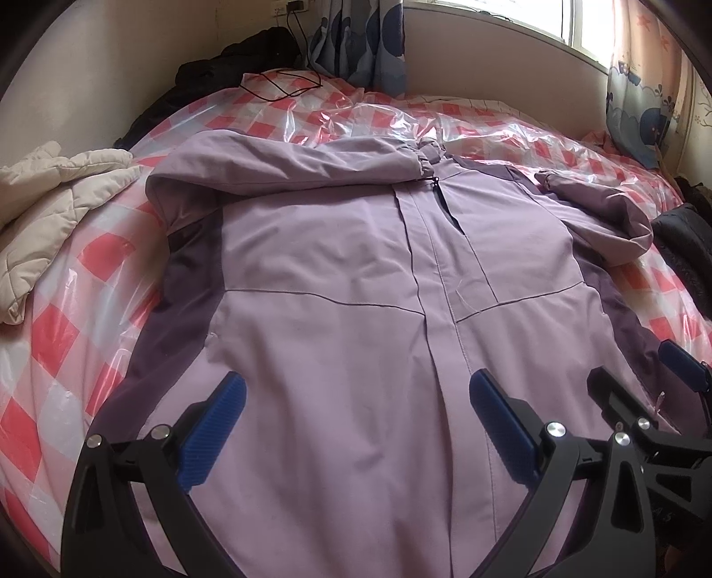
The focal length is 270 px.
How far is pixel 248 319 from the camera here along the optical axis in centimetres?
20.3

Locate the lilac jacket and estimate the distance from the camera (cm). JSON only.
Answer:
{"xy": [356, 311], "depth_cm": 20.6}

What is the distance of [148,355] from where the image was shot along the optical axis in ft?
0.628

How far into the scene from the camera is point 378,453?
0.138 metres

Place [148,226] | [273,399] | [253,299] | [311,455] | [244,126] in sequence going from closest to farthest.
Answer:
[311,455] → [273,399] → [253,299] → [148,226] → [244,126]

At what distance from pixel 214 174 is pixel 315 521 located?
1.022ft

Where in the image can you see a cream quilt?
(49, 199)

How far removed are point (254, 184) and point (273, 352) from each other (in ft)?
0.645

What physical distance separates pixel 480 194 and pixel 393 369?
0.309 m

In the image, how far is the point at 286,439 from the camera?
14.2 centimetres

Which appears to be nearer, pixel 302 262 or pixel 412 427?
pixel 412 427

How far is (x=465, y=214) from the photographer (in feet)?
1.060

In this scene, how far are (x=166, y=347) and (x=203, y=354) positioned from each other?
4.6cm

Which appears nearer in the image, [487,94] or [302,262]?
[302,262]

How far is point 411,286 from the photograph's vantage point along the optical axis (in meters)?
0.227

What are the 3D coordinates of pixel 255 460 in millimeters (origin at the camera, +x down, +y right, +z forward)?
(97, -61, 135)

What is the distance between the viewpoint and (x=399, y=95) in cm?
70.8

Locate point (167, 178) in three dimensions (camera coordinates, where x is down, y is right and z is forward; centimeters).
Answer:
(-12.5, -19.6, 21.5)

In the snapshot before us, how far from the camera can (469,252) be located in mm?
262
